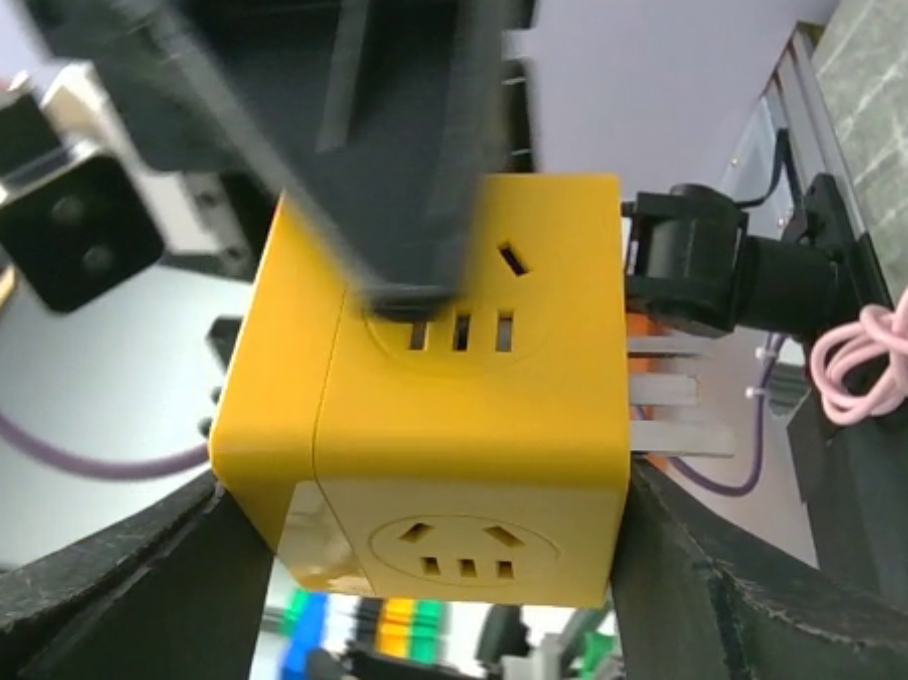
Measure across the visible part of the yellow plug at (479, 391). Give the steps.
True span ≈ 5.6 cm
Edges: (224, 391), (627, 391)
Apparent span = 627 − 224 = 403 px
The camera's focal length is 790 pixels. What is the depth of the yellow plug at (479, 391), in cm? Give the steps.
Depth = focal length × true span ÷ apparent span = 790 × 5.6 ÷ 403 = 11.0 cm
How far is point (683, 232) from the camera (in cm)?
48.9
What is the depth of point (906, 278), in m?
0.46
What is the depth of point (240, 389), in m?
0.11
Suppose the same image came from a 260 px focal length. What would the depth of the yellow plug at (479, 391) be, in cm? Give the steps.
Depth = focal length × true span ÷ apparent span = 260 × 5.6 ÷ 403 = 3.6 cm
